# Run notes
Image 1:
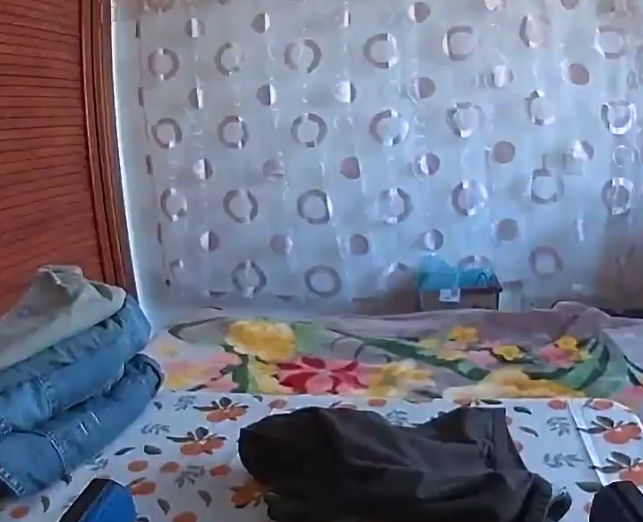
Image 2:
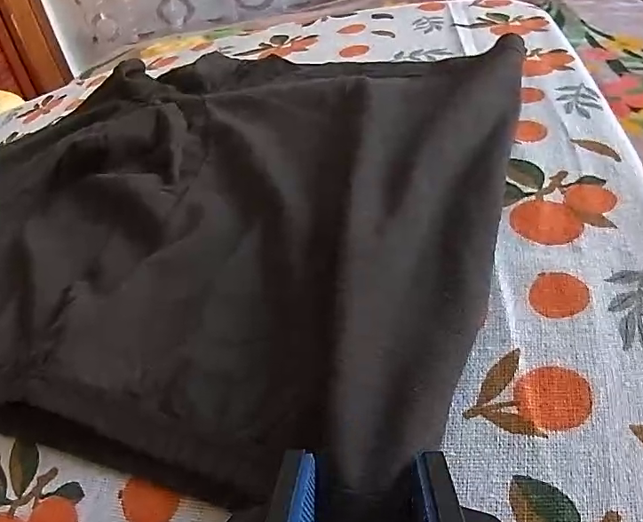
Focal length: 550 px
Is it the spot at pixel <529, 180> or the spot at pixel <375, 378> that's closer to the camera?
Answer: the spot at pixel <375, 378>
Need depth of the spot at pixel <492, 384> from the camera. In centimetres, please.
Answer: I'd say 14 cm.
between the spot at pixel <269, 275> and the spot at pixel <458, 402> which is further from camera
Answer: My answer is the spot at pixel <269, 275>.
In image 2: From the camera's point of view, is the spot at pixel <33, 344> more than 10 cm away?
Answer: Yes
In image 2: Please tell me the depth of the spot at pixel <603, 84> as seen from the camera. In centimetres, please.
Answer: I'd estimate 79 cm.
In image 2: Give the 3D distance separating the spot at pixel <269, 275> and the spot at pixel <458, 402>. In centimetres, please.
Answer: roughly 8 cm
